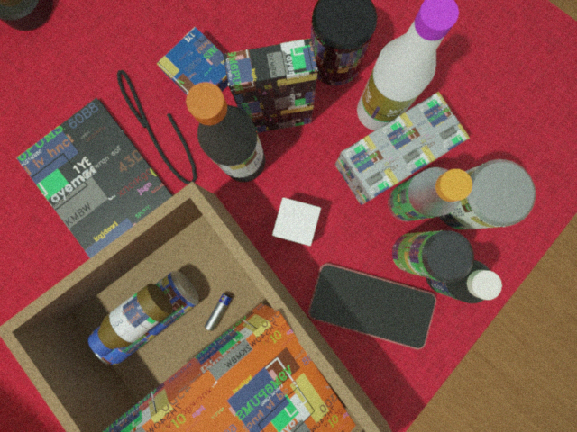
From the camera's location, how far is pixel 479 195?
0.42 meters

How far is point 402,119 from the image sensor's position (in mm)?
461

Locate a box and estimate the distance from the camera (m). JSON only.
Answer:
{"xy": [400, 148], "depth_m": 0.459}

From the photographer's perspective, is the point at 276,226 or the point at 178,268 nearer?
the point at 276,226

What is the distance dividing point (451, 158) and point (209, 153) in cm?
33.5

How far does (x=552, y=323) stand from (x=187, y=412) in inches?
45.88

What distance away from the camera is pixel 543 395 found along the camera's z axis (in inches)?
44.11

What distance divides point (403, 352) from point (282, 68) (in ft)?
1.27

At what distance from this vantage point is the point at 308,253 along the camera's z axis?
0.53 m

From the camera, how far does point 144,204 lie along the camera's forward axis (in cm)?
53.1

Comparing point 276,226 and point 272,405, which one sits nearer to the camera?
point 272,405

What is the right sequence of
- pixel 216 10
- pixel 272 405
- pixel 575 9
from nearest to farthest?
1. pixel 272 405
2. pixel 216 10
3. pixel 575 9

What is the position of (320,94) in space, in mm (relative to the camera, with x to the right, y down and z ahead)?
(45, -170, 545)

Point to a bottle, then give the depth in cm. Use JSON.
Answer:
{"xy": [225, 133], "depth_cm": 35.7}

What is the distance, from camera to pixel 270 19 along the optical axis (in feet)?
1.82

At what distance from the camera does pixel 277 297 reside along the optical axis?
0.41 m

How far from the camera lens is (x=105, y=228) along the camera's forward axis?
0.53 metres

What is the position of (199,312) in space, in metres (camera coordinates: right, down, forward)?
(-0.120, 0.131, 0.525)

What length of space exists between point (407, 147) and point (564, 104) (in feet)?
0.86
